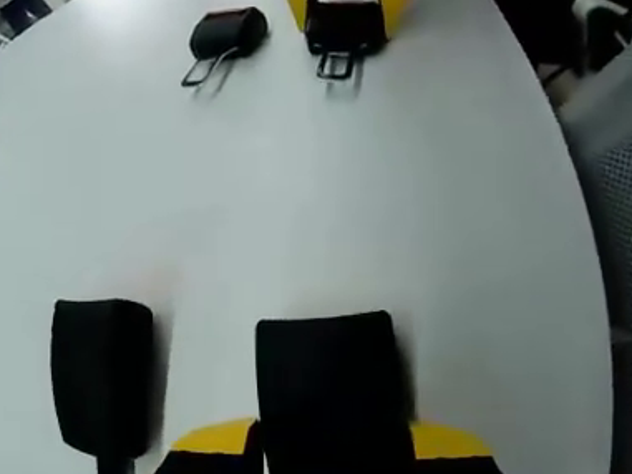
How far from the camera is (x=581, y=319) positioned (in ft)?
0.413

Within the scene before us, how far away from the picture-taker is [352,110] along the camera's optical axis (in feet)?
0.618

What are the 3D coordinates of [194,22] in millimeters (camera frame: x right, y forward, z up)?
(-109, 261, 194)

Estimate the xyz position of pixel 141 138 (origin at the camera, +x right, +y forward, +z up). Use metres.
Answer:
(-0.114, 0.204, 0.065)

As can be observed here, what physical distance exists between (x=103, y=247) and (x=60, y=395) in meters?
0.087

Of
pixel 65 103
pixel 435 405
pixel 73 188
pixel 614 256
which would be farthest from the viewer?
pixel 65 103

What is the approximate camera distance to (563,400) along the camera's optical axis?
4.46 inches

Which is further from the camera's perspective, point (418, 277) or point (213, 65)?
point (213, 65)

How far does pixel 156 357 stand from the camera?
5.72 inches

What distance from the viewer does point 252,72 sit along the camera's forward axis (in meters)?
0.214

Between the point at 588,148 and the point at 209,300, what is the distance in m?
0.235

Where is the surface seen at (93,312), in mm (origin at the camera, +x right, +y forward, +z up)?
(-96, 128, -31)

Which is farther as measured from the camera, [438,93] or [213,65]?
[213,65]

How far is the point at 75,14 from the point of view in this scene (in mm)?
372

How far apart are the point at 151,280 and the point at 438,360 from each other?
0.138 meters

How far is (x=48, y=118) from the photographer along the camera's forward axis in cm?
24.4

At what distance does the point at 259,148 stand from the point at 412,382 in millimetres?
138

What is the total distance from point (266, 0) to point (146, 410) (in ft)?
1.038

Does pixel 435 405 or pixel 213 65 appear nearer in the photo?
pixel 435 405

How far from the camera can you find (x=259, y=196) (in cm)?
17.2

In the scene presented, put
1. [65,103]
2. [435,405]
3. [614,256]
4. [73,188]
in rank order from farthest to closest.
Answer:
[65,103] → [73,188] → [614,256] → [435,405]

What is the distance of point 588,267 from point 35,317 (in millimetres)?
311

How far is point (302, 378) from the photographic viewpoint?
10.7 centimetres
